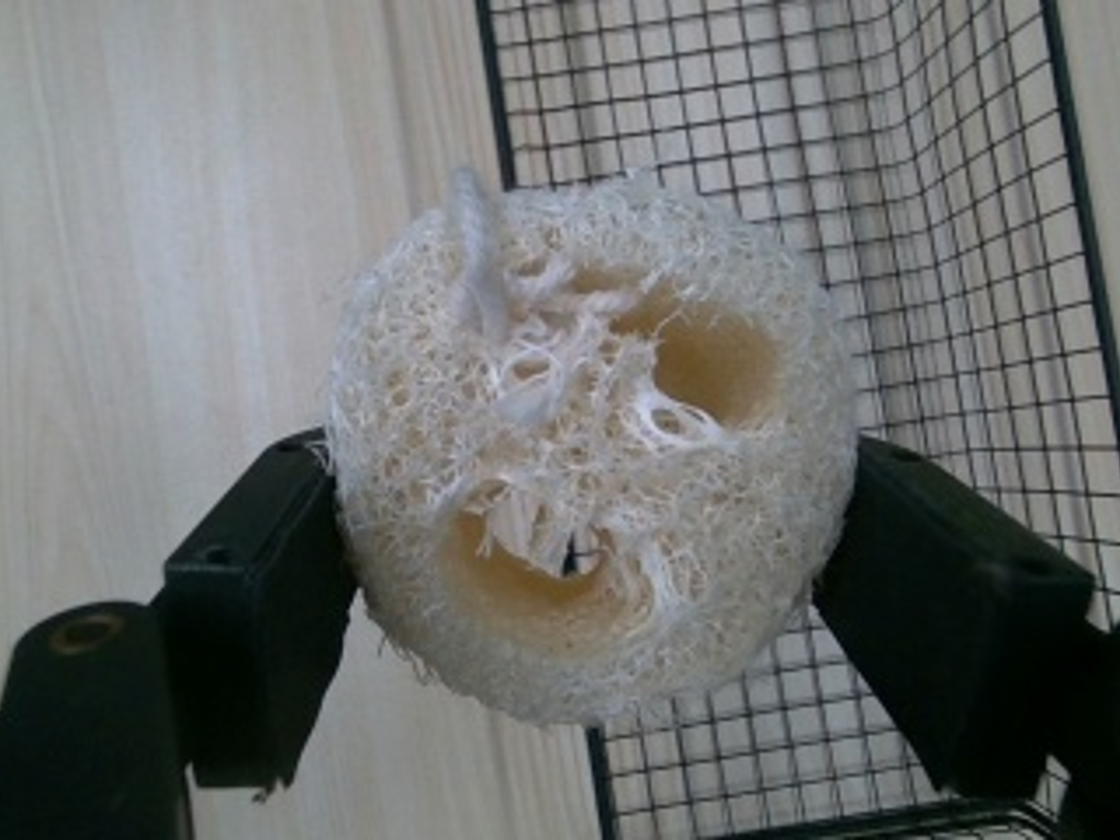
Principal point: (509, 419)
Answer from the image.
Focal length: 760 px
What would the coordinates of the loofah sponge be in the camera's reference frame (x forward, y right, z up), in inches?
(2.7, 0.3, 0.0)
